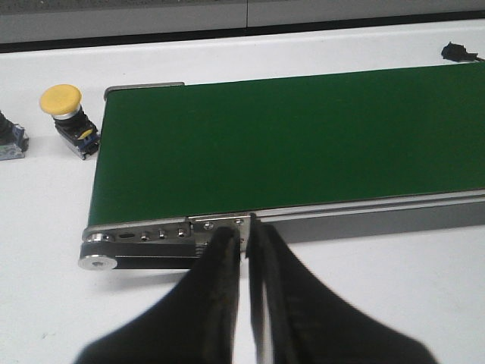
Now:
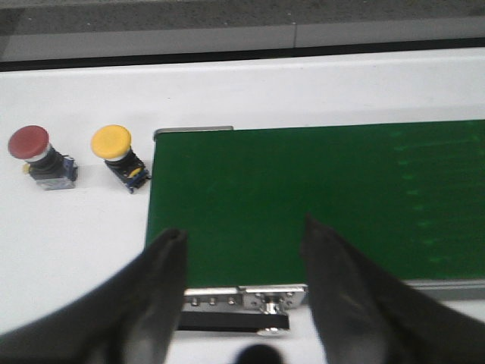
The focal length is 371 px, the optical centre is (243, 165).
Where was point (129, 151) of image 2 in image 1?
[80, 110]
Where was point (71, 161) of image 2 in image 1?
[21, 131]
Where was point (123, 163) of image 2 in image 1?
[74, 123]
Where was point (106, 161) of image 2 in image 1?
[56, 120]
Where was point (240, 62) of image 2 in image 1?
[194, 41]
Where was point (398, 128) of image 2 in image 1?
[341, 78]
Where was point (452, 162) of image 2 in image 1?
[390, 104]
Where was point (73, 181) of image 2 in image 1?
[23, 151]
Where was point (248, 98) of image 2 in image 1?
[203, 71]
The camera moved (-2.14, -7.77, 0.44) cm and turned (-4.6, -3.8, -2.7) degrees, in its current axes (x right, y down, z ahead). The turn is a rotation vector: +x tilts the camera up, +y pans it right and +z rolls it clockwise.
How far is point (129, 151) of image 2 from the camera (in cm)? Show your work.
In image 1: (80, 110)
Lens distortion: small
Without the rotation = (80, 110) rotated by (4.6, 3.8, 2.7) degrees = (110, 74)
Shift in y = 74 - 151 = -77 px
Pixels from centre = 74 - 165 = -91 px
Depth = (focal length · move down - pixels from centre · move ahead) / shift = (371 · (-7.77) - (-91) · 0.44) / (-77) = (-2882.67 - (-40.04)) / (-77) = -2842.63 / (-77) = 36.9 cm
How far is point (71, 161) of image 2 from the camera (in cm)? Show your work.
In image 1: (21, 131)
Lens distortion: small
Without the rotation = (21, 131) rotated by (4.6, 3.8, 2.7) degrees = (53, 93)
Shift in y = 93 - 161 = -68 px
Pixels from centre = 93 - 165 = -72 px
Depth = (focal length · move down - pixels from centre · move ahead) / shift = (371 · (-7.77) - (-72) · 0.44) / (-68) = (-2882.67 - (-31.68)) / (-68) = -2850.99 / (-68) = 41.9 cm
